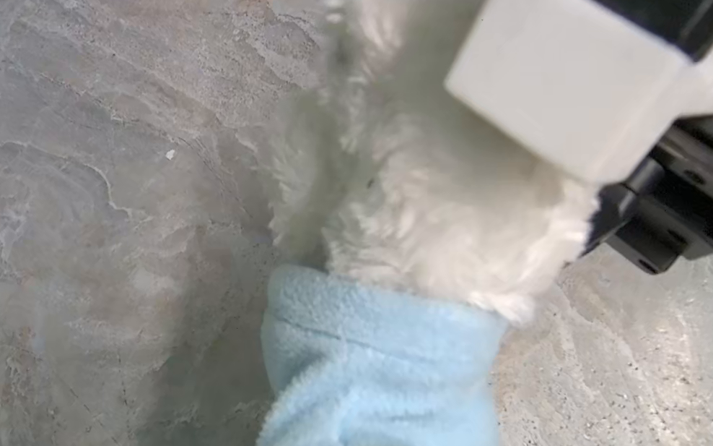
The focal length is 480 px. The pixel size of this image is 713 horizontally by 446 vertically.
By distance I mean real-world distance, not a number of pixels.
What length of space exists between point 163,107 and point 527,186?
15.40 inches

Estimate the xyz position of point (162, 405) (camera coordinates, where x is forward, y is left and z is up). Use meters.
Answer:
(0.322, 0.134, -0.118)

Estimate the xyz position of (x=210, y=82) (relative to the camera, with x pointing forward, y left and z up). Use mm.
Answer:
(433, 127, 111)

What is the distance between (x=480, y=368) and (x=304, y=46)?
36.3 centimetres

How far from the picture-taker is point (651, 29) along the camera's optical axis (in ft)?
0.23

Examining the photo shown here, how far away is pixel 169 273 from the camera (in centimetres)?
36.3

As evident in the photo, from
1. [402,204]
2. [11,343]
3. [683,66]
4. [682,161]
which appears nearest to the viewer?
[683,66]

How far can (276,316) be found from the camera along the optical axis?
0.13 meters

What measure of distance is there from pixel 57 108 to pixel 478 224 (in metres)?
0.47

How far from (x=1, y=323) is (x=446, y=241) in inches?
15.74

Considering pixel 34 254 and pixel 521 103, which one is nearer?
pixel 521 103

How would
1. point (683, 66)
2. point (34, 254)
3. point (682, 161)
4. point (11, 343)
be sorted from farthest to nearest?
point (34, 254)
point (11, 343)
point (682, 161)
point (683, 66)

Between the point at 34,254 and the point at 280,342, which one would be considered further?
the point at 34,254

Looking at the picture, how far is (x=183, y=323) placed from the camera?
0.34 m

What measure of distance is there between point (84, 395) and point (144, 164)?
0.579 feet

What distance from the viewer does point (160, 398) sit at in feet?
1.06

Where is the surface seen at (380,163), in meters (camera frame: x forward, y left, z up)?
(0.116, -0.005, 0.012)

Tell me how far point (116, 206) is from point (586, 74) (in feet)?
1.30

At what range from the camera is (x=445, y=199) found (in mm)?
112

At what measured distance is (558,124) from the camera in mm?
78

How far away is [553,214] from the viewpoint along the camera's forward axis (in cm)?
11.1

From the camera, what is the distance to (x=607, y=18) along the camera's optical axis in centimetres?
7.2

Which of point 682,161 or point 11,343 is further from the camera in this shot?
point 11,343
